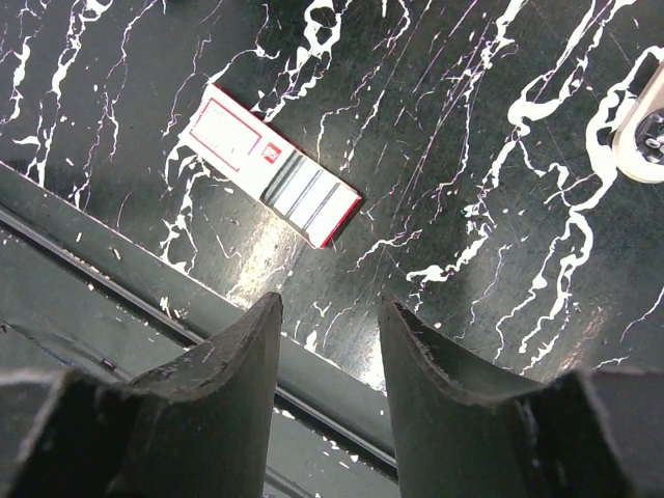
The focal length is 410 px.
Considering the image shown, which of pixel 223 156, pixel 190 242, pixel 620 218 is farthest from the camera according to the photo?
pixel 190 242

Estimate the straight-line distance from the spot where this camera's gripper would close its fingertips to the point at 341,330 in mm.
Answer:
102

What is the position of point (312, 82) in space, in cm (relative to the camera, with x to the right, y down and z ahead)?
(-1.4, -10.2, 24.1)

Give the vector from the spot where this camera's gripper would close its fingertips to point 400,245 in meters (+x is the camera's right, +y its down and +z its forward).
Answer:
(0.039, -0.024, 0.087)

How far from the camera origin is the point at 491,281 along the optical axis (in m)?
0.227

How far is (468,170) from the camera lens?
225 mm

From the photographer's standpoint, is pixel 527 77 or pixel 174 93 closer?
pixel 527 77

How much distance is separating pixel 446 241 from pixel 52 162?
0.905 feet

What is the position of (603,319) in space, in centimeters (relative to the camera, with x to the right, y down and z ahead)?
(14.3, 3.5, 21.5)

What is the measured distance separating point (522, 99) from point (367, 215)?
104mm

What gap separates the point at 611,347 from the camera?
215mm

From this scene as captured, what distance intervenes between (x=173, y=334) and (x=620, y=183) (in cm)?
28.4

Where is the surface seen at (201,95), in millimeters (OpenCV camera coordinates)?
(-85, -100, 257)

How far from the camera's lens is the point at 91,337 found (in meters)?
0.287

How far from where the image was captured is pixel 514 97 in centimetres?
21.7

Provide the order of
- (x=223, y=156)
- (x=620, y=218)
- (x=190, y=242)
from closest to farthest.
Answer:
(x=620, y=218) → (x=223, y=156) → (x=190, y=242)

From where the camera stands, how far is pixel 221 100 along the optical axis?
9.56 inches

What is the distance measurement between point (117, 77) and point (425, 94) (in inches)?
7.99

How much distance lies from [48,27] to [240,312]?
238mm

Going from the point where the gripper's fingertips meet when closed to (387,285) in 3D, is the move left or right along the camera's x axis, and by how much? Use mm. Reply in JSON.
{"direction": "right", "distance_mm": 32}

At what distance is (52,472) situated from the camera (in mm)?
34

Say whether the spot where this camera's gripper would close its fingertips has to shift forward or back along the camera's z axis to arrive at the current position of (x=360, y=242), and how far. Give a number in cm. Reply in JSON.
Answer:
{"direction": "forward", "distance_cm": 9.2}

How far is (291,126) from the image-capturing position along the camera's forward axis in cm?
24.5

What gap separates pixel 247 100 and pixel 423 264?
14.7cm

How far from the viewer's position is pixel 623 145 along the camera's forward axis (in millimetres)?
204

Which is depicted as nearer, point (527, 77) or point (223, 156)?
point (527, 77)

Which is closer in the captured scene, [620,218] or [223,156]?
[620,218]
